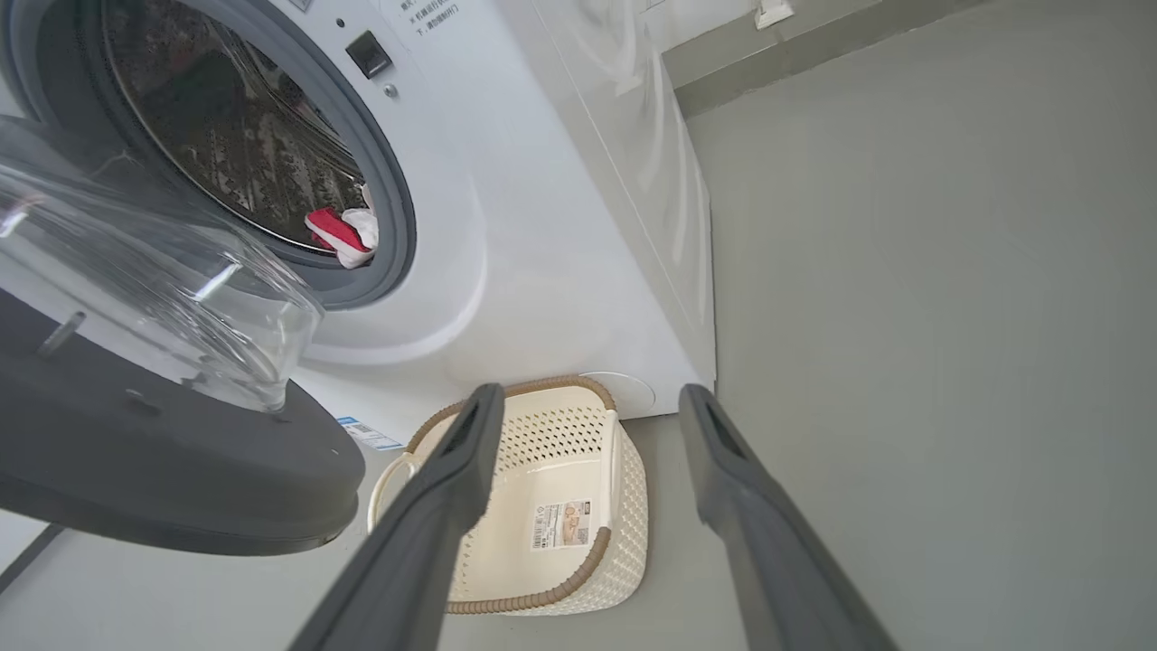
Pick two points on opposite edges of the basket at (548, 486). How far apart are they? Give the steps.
Real span ≈ 22.6 cm
Edges: (546, 614), (550, 379)
Span in the image = √((550 - 546)² + (614 - 379)²) = 235 px
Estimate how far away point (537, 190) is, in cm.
31.0
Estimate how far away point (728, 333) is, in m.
0.571
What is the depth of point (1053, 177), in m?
0.465
